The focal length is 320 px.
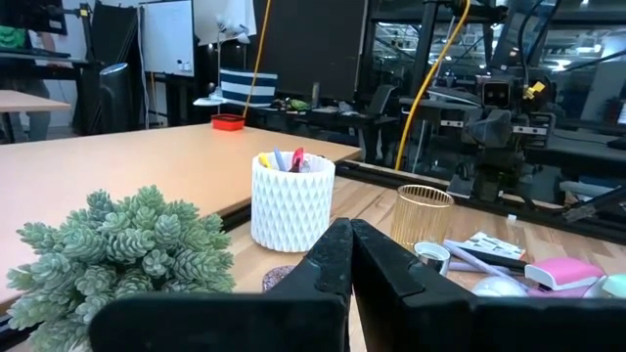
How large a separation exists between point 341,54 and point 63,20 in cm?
241.4

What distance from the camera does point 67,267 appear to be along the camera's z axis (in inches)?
7.68

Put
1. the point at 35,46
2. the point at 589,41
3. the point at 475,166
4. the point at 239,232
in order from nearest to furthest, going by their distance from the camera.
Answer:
the point at 239,232, the point at 475,166, the point at 35,46, the point at 589,41

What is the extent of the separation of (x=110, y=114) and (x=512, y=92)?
1.75m

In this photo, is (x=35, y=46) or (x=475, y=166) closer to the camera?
(x=475, y=166)

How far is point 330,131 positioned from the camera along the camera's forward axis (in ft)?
8.01

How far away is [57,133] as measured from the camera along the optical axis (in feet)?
9.47

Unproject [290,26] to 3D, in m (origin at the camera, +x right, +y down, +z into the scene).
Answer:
(-0.218, -1.348, 2.788)

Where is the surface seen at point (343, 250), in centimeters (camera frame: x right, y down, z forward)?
(0.7, 1.8, 7.9)

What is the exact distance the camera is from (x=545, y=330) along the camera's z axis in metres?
0.03

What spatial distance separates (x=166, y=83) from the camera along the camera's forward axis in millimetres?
4355

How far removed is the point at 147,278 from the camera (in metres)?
0.22

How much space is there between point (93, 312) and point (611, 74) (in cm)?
419.9

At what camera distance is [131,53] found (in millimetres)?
4132

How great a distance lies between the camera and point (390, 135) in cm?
261.2

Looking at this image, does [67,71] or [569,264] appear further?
[67,71]

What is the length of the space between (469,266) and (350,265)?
438 mm

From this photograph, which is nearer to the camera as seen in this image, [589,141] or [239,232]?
[239,232]

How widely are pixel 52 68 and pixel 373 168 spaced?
3000 millimetres

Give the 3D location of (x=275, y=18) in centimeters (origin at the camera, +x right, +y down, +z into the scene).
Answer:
(-36.3, -145.3, 283.9)

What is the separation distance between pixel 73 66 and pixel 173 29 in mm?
1517

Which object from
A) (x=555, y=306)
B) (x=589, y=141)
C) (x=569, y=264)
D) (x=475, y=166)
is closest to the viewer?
(x=555, y=306)

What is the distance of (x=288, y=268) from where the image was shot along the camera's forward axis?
348 mm
